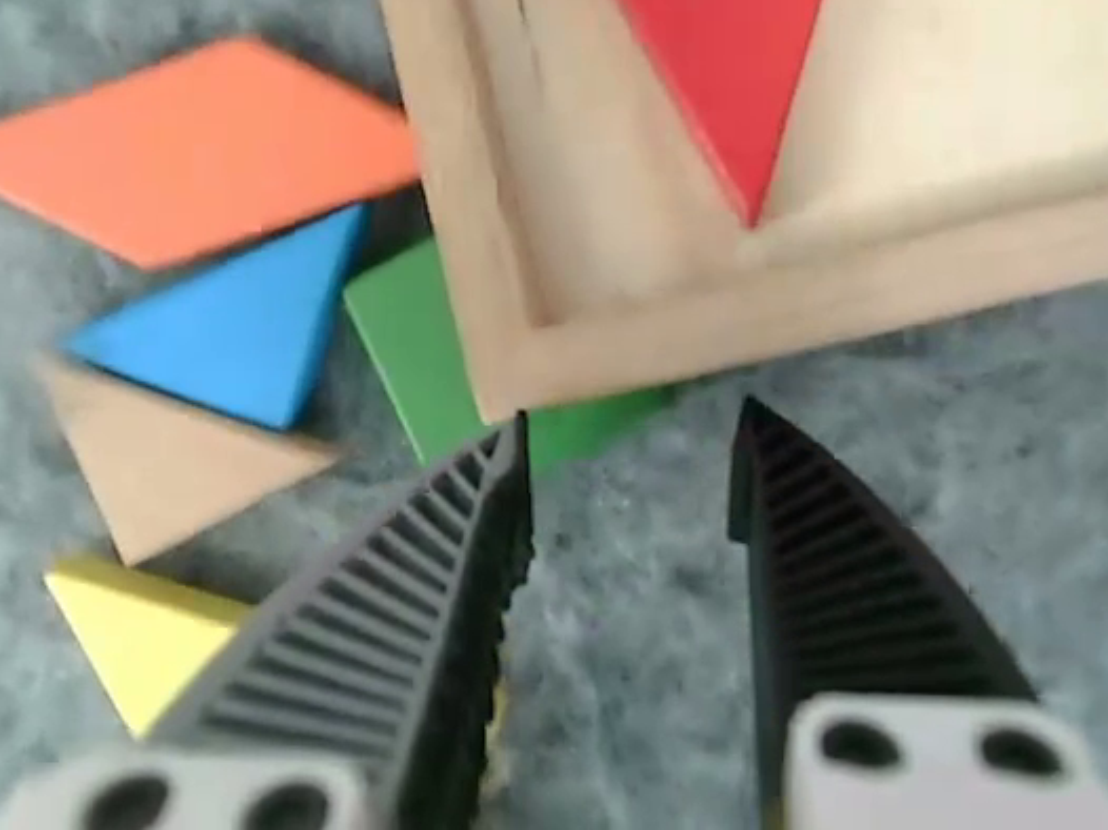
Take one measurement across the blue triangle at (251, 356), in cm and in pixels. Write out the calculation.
Real size ≈ 2.5 cm
Edge pixels: (211, 267), (284, 428)
Size in pixels = sqrt((284 - 211)^2 + (428 - 267)^2) = 177 px
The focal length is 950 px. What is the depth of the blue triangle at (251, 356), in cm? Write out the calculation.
Depth = focal length * real size / size in pixels = 950 * 2.5 / 177 = 13.4 cm
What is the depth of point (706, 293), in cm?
12.1
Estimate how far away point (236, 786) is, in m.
0.068
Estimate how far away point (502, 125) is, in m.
0.129
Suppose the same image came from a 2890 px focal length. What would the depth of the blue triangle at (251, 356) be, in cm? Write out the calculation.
Depth = focal length * real size / size in pixels = 2890 * 2.5 / 177 = 40.8 cm
